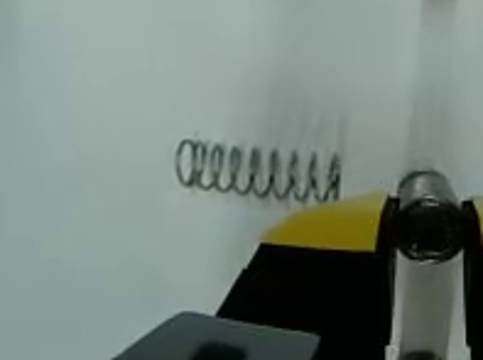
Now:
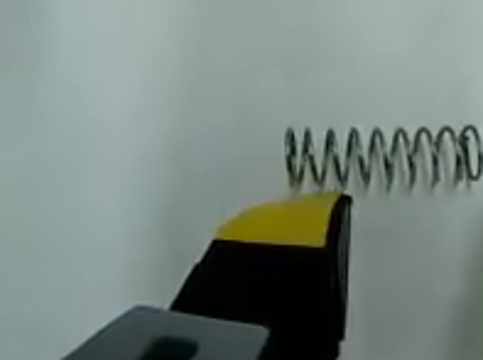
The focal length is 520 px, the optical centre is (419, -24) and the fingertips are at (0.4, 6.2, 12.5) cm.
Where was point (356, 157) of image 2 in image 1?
[243, 172]
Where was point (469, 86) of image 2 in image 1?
[349, 119]
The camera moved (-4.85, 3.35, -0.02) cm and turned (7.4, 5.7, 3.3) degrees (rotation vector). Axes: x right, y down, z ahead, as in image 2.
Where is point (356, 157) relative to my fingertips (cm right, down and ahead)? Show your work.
In image 1: (243, 172)
Lens distortion: too large to triangulate
Estimated depth ≈ 13.8 cm
Right of the camera ≈ -1.8 cm
Down from the camera ≈ 5.1 cm
From the fingertips = (right, down, depth) − fingertips = (-1.8, 5.1, 13.8) − (0.4, 6.2, 12.5) = (-2.2, -1.1, 1.3) cm
If I closed now, would that point be between the fingertips? maybe
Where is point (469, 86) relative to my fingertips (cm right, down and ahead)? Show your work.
In image 1: (349, 119)
Lens distortion: small
With the camera's turn undone = (349, 119) rotated by (-7.4, -5.7, -3.3) degrees = (302, 203)
Parallax in x = 302 − 469 = -167 px
Pixels from centre = 302 − 419 = -117 px
Depth = (focal length × move right − pixels from centre × move ahead) ÷ parallax = (520 × (-4.85) − (-117) × (-0.02)) ÷ (-167) = (-2522 − 2.34) ÷ (-167) = -2524.34 ÷ (-167) = 15.1 cm
Right of the camera = (x − centre x) × depth ÷ focal length = (469 − 419) × 15.1 ÷ 520 = 1.5 cm
Down from the camera = (y − centre y) × depth ÷ focal length = (86 − (-24)) × 15.1 ÷ 520 = 3.2 cm
From the fingertips = (right, down, depth) − fingertips = (1.5, 3.2, 15.1) − (0.4, 6.2, 12.5) = (1.1, -3.0, 2.6) cm
If I closed now, would that point be between the fingertips? no
